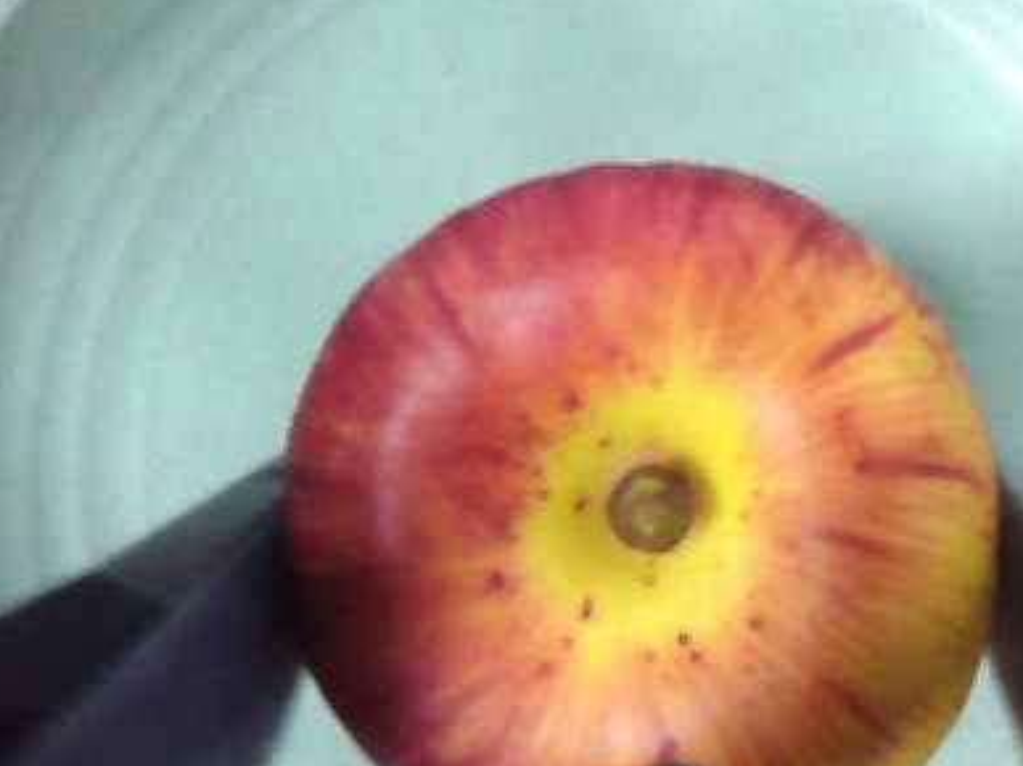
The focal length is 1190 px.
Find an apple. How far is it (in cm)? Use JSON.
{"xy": [641, 476], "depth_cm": 10.1}
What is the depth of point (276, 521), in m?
0.109
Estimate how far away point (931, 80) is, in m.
0.179
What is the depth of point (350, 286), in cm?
17.8
